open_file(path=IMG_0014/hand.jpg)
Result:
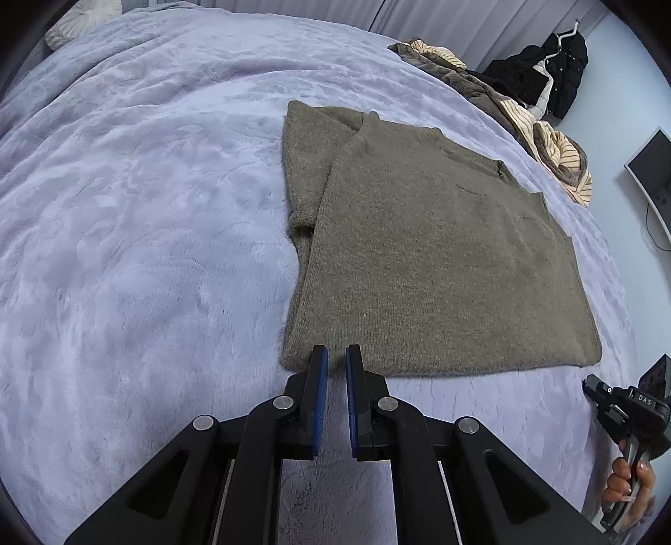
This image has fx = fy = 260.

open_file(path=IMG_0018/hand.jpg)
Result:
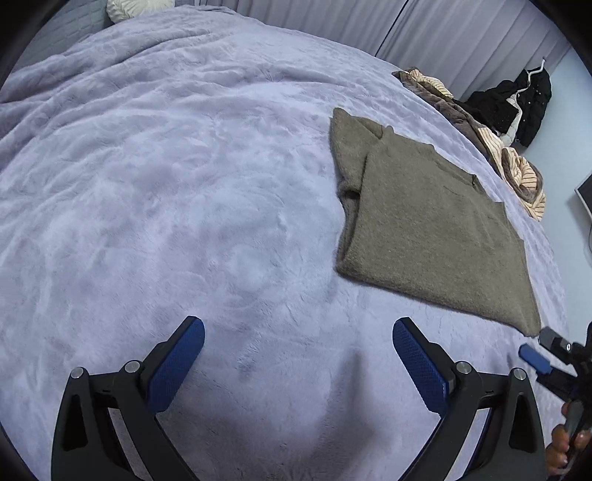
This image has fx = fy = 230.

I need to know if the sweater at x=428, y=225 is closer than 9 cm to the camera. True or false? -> false
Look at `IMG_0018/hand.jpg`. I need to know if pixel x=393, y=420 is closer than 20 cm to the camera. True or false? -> true
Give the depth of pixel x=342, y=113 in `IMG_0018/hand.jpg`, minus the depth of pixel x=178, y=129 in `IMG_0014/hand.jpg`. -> 9.4 cm
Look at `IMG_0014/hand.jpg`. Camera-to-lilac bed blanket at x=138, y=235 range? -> about 13.3 cm
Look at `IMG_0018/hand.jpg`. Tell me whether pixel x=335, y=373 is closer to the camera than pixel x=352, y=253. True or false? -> true
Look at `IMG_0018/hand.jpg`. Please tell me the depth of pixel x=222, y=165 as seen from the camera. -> about 19.1 cm
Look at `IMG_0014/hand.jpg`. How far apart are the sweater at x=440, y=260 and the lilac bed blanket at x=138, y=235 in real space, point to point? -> about 22.3 cm
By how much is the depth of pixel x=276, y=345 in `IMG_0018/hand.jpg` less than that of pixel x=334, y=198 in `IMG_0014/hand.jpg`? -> 5.5 cm
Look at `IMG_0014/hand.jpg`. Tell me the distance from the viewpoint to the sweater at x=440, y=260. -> about 19.3 cm
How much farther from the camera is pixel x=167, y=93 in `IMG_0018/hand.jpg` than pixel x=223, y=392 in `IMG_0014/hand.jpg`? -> 11.4 cm
